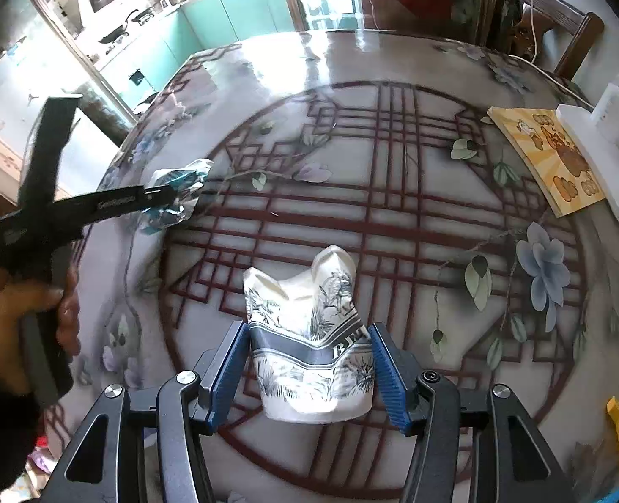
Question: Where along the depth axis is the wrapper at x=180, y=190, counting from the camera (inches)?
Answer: Around 8.9 in.

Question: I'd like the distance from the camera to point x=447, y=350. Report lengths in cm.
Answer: I'd estimate 15.7 cm.

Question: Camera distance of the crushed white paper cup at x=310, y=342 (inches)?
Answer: Its depth is about 4.2 in.

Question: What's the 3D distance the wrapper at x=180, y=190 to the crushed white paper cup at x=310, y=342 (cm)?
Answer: roughly 20.1 cm

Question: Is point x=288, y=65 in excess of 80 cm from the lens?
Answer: No.

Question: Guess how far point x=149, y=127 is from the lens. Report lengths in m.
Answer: Around 0.341 m.

